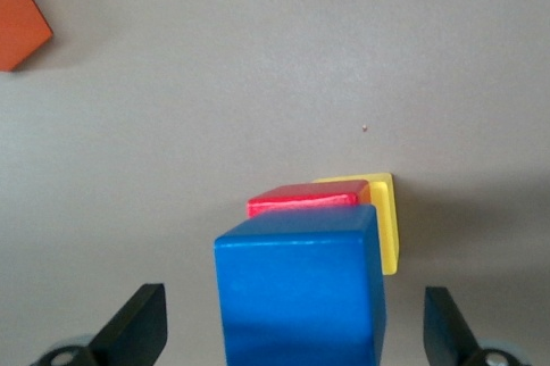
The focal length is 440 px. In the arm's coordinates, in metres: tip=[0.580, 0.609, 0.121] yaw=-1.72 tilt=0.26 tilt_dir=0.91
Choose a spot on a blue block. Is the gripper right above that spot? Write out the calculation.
Blue block: pixel (300, 293)
Where the gripper would land: (300, 298)
Error right in the picture ≈ 0.008 m
Error up in the picture ≈ 0.010 m
Picture right, in the arm's axes = (cos(yaw), sin(yaw)) = (cos(-1.72), sin(-1.72)) = (-0.149, -0.989)
Picture up, in the arm's axes = (-sin(yaw), cos(yaw)) = (0.989, -0.149)
Move = error right × picture right + error up × picture up = 0.008 × (-0.149, -0.989) + 0.010 × (0.989, -0.149) = (0.009, -0.009) m
New position = tip + move = (0.580, 0.609) + (0.009, -0.009) = (0.589, 0.600) m
Distance to move = √(0.009² + (-0.009)²) = 0.013 m
Lined up (within 0.02 m)? 0.013 < 0.02, so yes
